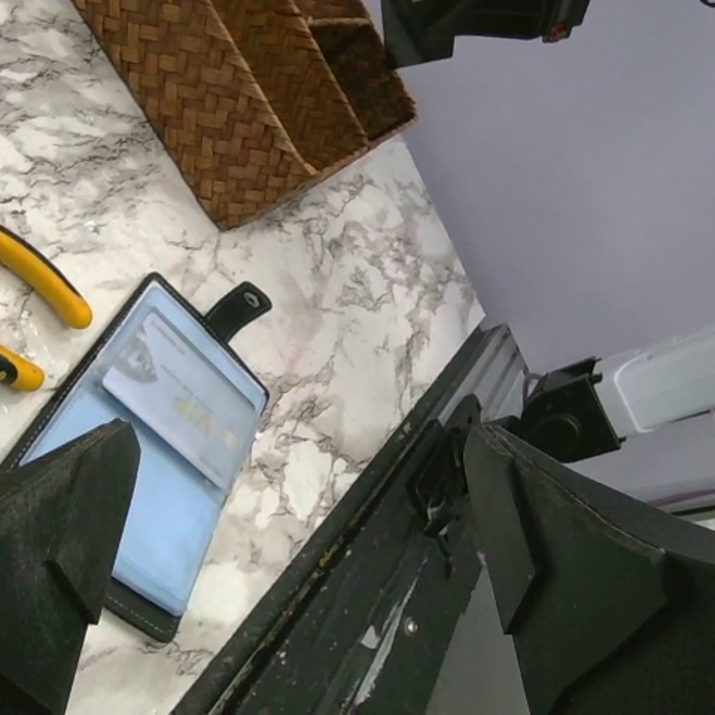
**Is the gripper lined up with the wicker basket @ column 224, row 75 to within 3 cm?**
no

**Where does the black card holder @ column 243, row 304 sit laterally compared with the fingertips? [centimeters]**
left: 4.0 cm

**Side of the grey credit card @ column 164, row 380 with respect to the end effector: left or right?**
left

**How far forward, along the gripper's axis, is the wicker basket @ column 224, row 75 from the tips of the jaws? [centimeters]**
25.2 cm

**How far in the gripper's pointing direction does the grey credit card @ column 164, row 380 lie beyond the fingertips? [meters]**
0.102 m

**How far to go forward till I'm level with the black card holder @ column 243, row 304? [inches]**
6.2 in

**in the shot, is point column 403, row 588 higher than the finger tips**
no

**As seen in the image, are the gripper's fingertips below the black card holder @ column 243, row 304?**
yes

